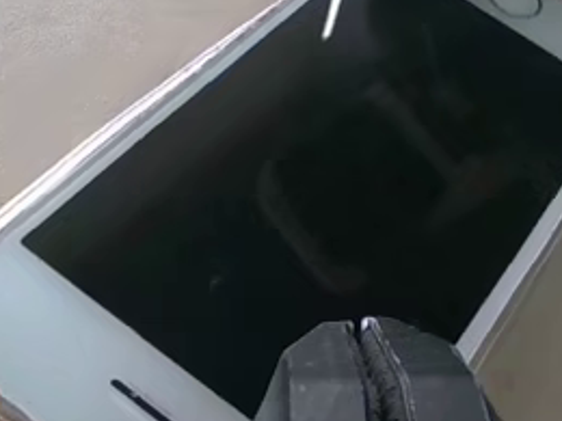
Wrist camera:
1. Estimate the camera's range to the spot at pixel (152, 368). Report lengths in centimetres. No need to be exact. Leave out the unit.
10
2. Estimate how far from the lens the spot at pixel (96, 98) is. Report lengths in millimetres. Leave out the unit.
134
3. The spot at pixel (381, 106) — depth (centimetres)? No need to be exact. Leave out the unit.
13
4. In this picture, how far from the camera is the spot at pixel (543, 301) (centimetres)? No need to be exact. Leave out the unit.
13
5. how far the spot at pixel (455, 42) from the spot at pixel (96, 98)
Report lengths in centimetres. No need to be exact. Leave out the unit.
6
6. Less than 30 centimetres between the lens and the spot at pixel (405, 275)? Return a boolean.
True
